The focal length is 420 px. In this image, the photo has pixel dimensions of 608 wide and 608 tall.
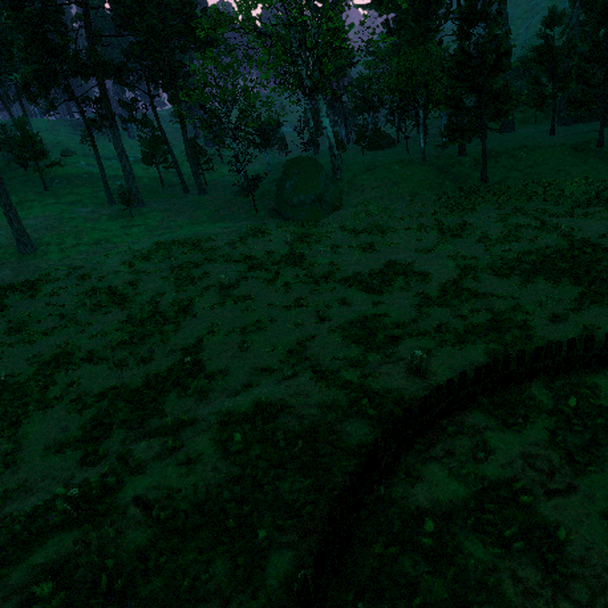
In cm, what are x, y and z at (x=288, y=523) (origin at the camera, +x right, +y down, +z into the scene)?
(-27, 461, 902)

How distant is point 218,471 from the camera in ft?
34.6

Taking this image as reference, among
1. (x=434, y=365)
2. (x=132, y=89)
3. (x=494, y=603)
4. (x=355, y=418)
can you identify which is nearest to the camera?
(x=494, y=603)

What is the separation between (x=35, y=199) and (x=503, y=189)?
5250cm

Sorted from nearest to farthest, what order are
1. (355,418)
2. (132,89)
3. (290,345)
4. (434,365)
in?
(355,418), (434,365), (290,345), (132,89)

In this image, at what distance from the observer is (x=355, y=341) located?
17.6 meters

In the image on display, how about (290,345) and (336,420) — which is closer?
(336,420)

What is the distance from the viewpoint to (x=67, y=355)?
815 inches

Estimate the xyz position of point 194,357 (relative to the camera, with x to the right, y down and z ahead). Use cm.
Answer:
(-426, 214, 1750)

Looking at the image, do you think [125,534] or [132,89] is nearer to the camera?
[125,534]

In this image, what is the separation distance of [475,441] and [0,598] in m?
10.7

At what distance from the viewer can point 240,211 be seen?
4544 cm

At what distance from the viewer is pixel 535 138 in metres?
41.7

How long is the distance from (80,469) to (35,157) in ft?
176

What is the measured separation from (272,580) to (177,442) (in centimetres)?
456

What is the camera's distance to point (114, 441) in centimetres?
1421

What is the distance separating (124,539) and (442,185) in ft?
119

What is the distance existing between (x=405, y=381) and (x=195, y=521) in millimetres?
7206

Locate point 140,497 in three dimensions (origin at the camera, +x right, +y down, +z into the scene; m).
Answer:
(-3.64, 4.37, 10.07)

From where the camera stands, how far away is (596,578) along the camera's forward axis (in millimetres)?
8557

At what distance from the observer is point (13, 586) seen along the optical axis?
8.65 meters

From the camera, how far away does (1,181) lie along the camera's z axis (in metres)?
36.8

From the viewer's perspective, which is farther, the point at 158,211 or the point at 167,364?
the point at 158,211
